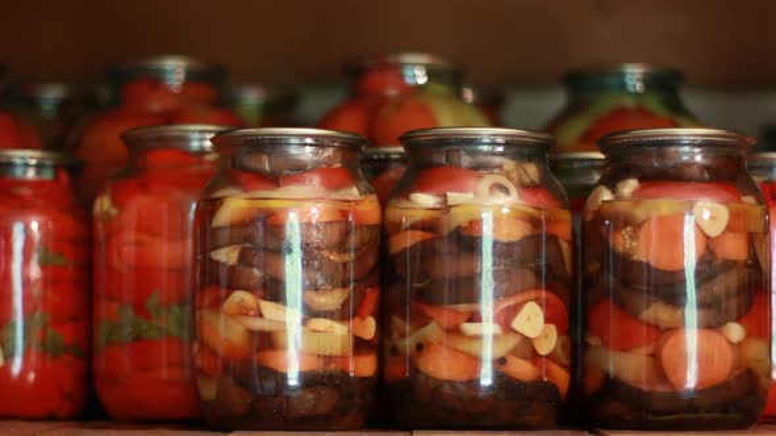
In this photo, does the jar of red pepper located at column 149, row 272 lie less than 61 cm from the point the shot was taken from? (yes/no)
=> no
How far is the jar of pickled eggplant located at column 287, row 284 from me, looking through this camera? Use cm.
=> 97.7 cm
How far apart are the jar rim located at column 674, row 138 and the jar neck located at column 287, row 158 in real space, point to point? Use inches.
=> 8.3 in
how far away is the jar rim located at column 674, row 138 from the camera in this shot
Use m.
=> 0.983 m
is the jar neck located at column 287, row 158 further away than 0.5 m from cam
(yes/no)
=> yes
